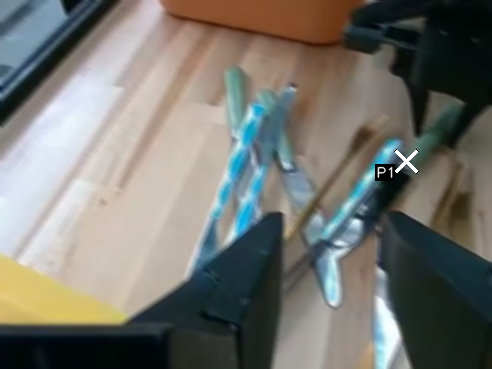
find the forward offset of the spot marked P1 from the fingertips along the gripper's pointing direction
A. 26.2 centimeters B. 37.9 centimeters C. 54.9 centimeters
A.
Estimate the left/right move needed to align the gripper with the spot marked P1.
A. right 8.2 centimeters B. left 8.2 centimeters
A.
